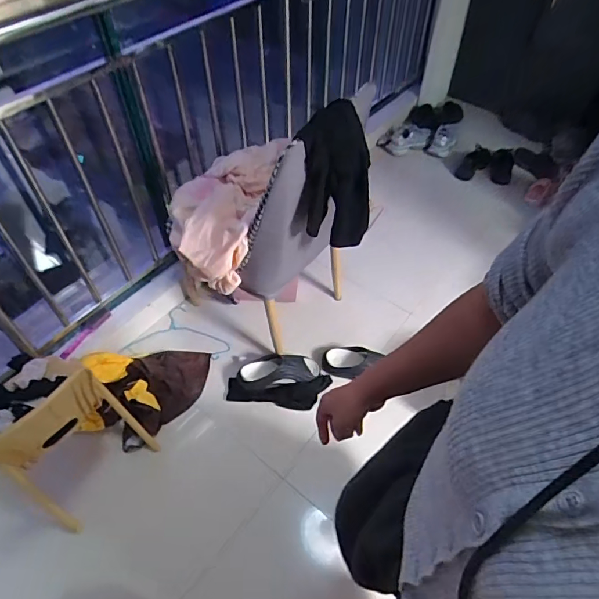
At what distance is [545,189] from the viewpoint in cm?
210.8

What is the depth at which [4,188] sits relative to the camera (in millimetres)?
2013

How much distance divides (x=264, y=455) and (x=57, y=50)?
1.317 meters

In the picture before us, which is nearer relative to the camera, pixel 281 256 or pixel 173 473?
pixel 281 256

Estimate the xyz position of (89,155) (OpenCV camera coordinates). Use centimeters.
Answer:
(-66.3, -45.6, 141.0)

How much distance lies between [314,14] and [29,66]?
1.303 metres

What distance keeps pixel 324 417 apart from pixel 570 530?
0.485 meters

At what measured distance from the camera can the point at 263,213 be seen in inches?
42.67

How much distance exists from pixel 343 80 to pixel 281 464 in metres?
2.187

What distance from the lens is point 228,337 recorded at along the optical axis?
171.9 centimetres

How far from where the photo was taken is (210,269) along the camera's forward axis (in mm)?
1209

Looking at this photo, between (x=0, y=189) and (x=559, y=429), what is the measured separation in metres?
2.412

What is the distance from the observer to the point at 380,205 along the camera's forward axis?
2.123 meters

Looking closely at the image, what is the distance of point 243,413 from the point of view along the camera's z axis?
1.521 m

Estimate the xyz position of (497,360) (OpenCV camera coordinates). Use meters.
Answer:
(0.115, 0.035, 0.258)

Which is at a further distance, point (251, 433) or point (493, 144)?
point (493, 144)

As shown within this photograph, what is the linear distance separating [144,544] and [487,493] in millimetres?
1300

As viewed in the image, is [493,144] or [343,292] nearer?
[343,292]

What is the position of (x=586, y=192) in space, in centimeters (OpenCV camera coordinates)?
(16.7, -6.2, 26.0)

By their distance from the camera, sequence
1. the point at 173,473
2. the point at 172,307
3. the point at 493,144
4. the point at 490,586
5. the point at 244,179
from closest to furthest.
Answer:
the point at 490,586
the point at 244,179
the point at 173,473
the point at 172,307
the point at 493,144

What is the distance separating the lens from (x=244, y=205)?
1.222 meters

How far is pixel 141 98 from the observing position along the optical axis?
133.3cm

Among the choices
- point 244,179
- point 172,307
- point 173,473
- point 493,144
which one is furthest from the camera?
point 493,144
